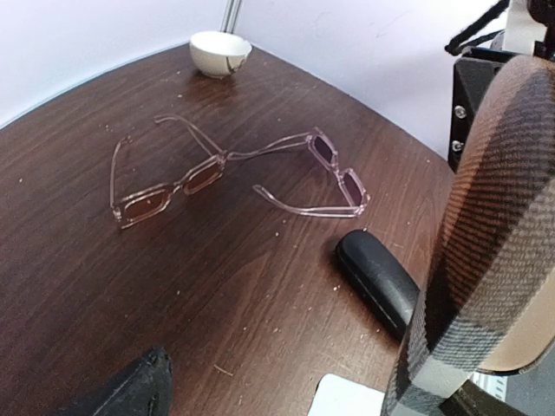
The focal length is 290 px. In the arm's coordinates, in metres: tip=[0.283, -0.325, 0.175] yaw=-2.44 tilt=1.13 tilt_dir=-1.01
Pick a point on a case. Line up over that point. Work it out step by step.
Case: pixel (494, 234)
Where the gripper would land: (233, 395)
Offset right in the picture ≈ 0.017 m
Offset up in the picture ≈ 0.008 m
Picture right, in the arm's axes = (cos(yaw), sin(yaw)) = (cos(-2.44), sin(-2.44)) = (-0.764, -0.645)
Picture up, in the arm's axes = (-sin(yaw), cos(yaw)) = (0.645, -0.764)
Move = offset right × picture right + offset up × picture up = 0.017 × (-0.764, -0.645) + 0.008 × (0.645, -0.764) = (-0.008, -0.017) m
Goal = tip + move = (0.283, -0.325) + (-0.008, -0.017) = (0.275, -0.342) m
Distance to move = √((-0.008)² + (-0.017)²) = 0.019 m
Lined up before moving (within 0.02 m)? 0.019 < 0.02, so yes
